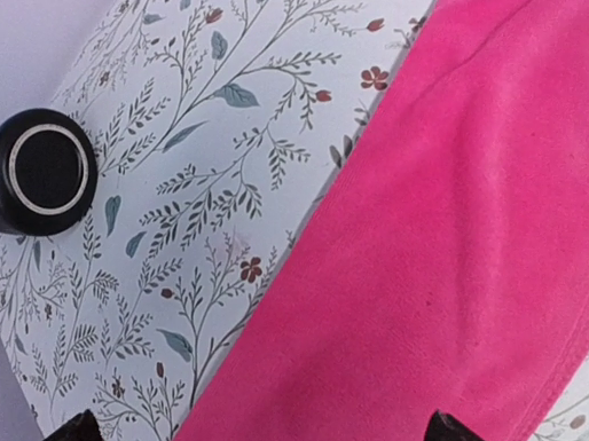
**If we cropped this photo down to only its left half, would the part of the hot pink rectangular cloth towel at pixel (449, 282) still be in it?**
no

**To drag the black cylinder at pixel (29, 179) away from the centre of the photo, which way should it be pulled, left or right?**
left

